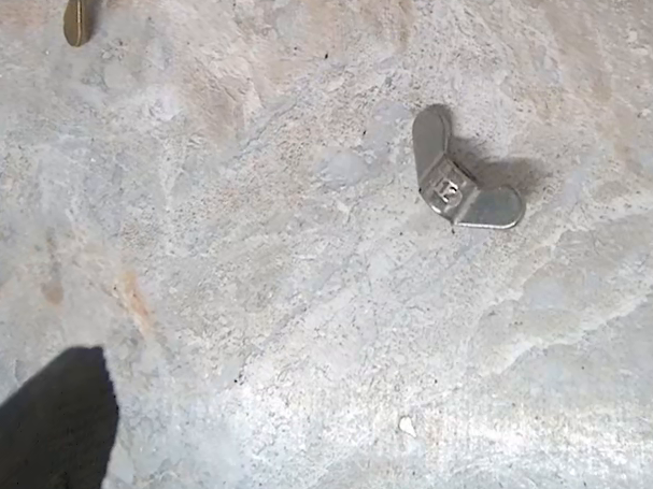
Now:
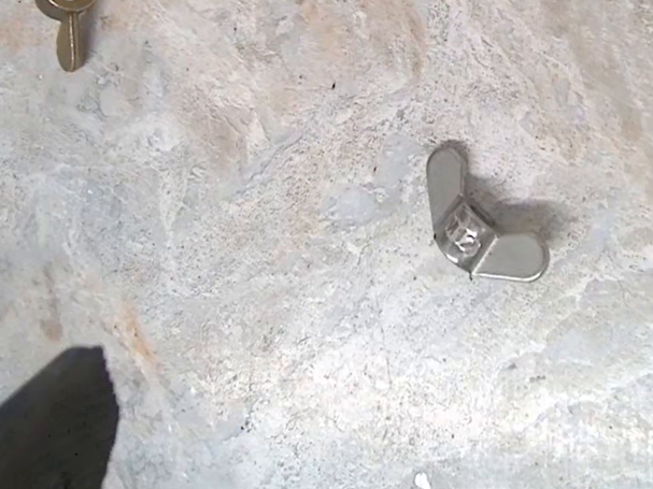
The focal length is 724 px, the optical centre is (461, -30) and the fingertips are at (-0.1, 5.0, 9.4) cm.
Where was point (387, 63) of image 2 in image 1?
[377, 34]
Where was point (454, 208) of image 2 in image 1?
[438, 166]
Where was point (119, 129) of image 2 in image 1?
[122, 100]
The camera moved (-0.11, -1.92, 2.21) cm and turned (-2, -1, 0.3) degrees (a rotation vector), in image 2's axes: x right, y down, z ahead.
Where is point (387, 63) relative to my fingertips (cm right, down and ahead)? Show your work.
Match in image 1: (377, 34)
Lens distortion: small
Without the rotation = (377, 34) rotated by (2, 1, -0.3) degrees = (390, 9)
Parallax in y = 9 - 63 = -54 px
Pixels from centre = 9 - (-30) = 39 px
Depth = (focal length * move down - pixels from centre * move ahead) / parallax = (724 * (-1.92) - 39 * 2.21) / (-54) = (-1390.08 - 86.19) / (-54) = -1476.27 / (-54) = 27.3 cm
Right of the camera ≈ -2.8 cm
Down from the camera ≈ 3.3 cm
From the fingertips = (right, down, depth) - fingertips = (-2.8, 3.3, 27.3) - (-0.1, 5.0, 9.4) = (-2.7, -1.7, 17.9) cm
Between the fingers? no
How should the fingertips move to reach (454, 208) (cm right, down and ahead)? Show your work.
Match in image 1: (438, 166)
Lens distortion: small
Without the rotation = (438, 166) rotated by (2, 1, -0.3) degrees = (452, 139)
Parallax in y = 139 - 208 = -69 px
Pixels from centre = 139 - (-30) = 169 px
Depth = (focal length * move down - pixels from centre * move ahead) / parallax = (724 * (-1.92) - 169 * 2.21) / (-69) = (-1390.08 - 373.49) / (-69) = -1763.57 / (-69) = 25.6 cm
Right of the camera ≈ -0.3 cm
Down from the camera ≈ 7.8 cm
From the fingertips = (right, down, depth) - fingertips = (-0.3, 7.8, 25.6) - (-0.1, 5.0, 9.4) = (-0.2, 2.8, 16.2) cm
Between the fingers? no
